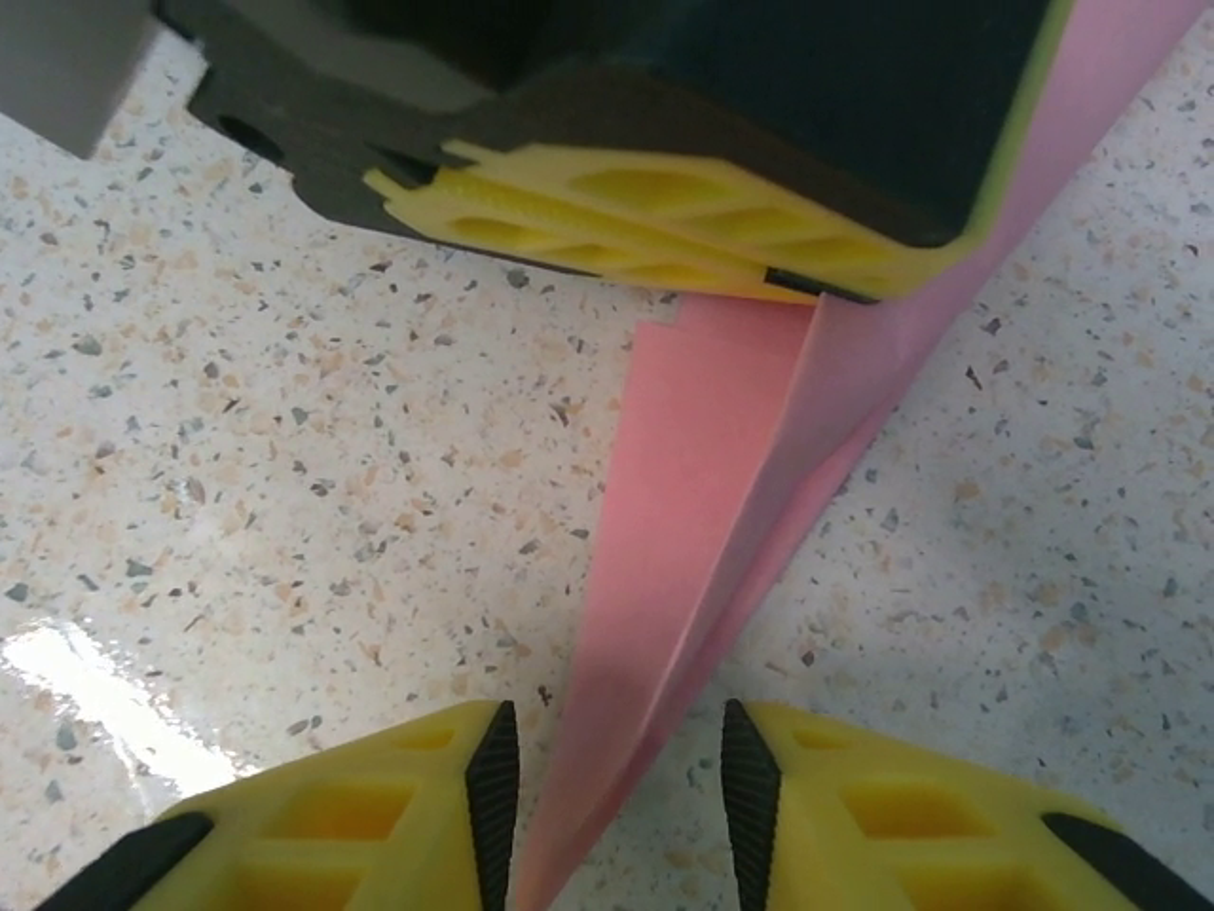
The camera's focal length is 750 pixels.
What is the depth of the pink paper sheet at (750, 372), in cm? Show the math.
Physical size ≈ 3.6 cm
Edges: (679, 321), (860, 453)
Size in pixels = √((860 − 679)² + (453 − 321)²) = 224 px
Distance = focal length × physical size ÷ size in pixels = 750 × 3.6 ÷ 224 = 12.1 cm
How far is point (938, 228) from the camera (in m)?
0.055
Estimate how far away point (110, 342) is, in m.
0.120
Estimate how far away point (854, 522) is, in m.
0.119
